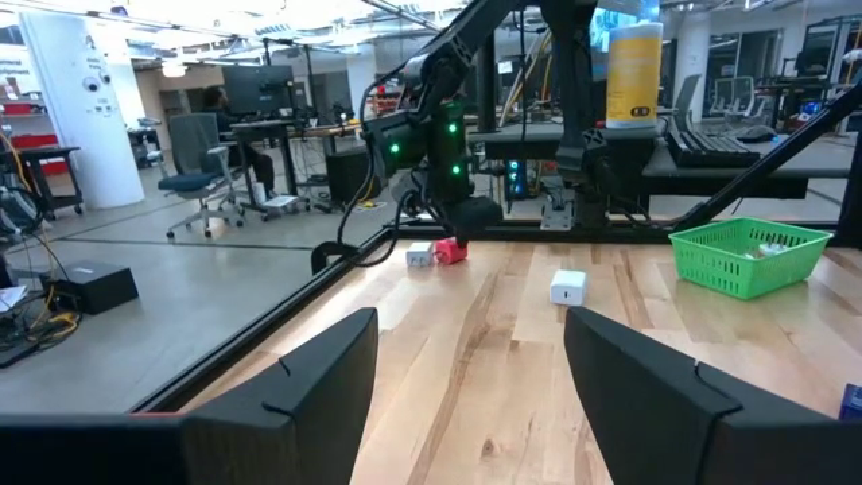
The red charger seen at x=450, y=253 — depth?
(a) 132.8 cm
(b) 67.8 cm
b
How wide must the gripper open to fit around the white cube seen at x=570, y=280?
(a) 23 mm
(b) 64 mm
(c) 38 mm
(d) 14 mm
c
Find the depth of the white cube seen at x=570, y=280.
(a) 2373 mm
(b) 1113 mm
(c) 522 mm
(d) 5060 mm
c
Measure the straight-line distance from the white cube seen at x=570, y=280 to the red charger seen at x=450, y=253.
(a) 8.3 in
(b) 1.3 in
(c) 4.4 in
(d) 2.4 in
a
